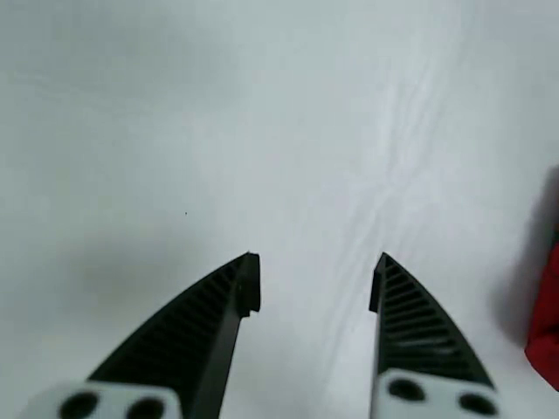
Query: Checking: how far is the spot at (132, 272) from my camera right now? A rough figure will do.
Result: Its depth is about 25 cm.
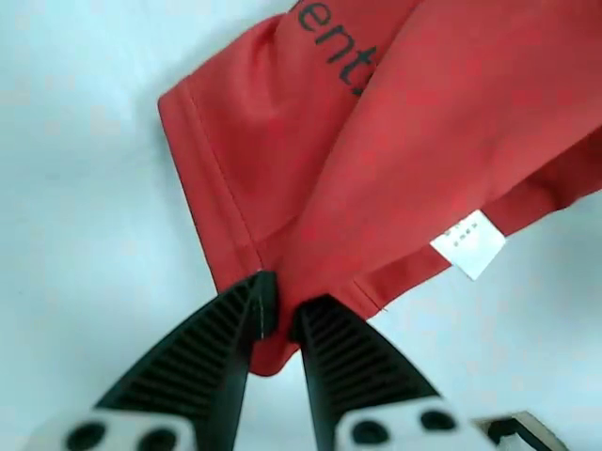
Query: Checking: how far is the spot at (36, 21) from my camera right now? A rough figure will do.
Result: Its depth is about 20 cm.
